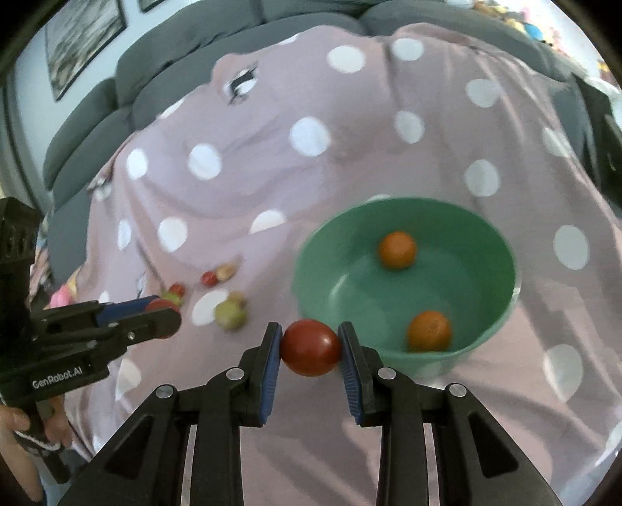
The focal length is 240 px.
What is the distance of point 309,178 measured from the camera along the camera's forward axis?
41.1 cm

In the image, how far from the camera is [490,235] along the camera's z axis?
0.19 metres

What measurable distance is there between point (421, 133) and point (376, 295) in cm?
33.9

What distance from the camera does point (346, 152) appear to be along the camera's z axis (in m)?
0.39

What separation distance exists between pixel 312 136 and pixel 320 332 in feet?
1.21

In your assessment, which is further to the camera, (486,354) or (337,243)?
(337,243)

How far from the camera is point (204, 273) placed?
1.235ft

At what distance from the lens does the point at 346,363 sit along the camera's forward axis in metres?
0.10

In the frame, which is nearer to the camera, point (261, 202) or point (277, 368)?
point (277, 368)

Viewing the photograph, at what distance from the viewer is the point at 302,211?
0.43 meters

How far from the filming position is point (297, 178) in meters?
0.41

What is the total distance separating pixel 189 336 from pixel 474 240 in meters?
0.38

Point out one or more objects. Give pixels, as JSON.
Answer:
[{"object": "grey sofa", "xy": [97, 116]}]

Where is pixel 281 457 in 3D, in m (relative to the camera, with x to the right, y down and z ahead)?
(-0.024, 0.155, 0.148)

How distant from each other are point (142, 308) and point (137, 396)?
0.535 feet

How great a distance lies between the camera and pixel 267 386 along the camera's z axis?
3.03 inches

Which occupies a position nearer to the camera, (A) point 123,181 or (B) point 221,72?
(B) point 221,72

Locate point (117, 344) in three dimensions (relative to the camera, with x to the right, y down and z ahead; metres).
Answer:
(-0.108, 0.043, 0.097)
